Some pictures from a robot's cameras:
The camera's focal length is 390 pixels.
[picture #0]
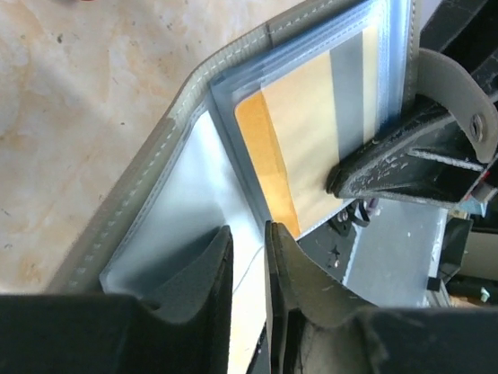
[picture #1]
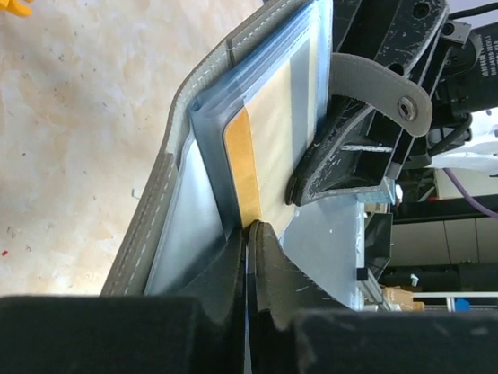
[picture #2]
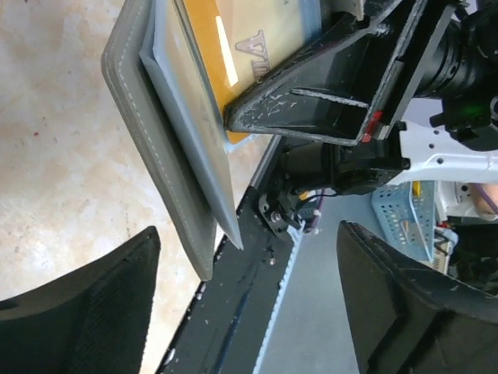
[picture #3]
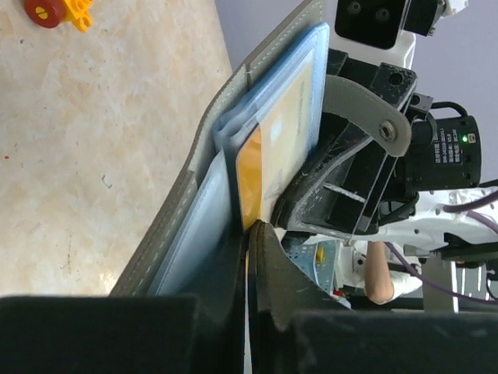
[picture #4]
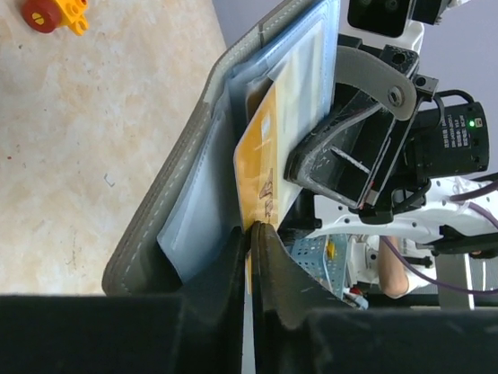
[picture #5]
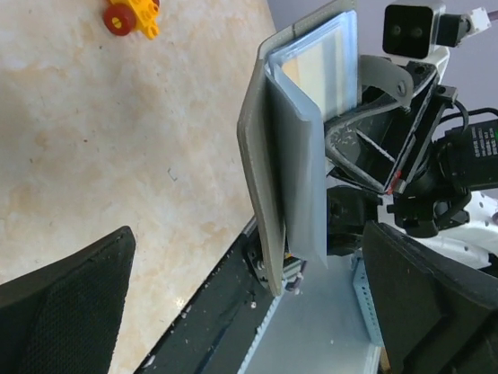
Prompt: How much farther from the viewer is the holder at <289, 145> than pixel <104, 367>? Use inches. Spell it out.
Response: two inches

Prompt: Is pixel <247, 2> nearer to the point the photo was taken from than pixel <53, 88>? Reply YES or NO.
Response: NO

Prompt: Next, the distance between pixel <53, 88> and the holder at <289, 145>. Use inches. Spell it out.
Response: nine inches

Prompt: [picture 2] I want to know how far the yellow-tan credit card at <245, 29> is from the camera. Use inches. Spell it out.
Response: seven inches

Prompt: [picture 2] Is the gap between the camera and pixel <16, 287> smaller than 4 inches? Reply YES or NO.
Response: NO

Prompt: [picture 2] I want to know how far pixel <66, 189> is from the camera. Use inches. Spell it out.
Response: eleven inches

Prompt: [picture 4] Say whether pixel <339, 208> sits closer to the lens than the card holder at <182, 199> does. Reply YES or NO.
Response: NO

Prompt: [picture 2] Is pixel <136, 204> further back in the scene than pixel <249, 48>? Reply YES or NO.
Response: YES

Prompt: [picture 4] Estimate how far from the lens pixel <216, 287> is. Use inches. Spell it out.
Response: three inches

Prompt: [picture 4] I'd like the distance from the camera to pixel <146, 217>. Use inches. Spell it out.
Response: four inches

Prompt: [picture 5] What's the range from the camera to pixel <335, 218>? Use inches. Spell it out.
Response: nineteen inches

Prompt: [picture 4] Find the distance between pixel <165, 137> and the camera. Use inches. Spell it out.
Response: nineteen inches

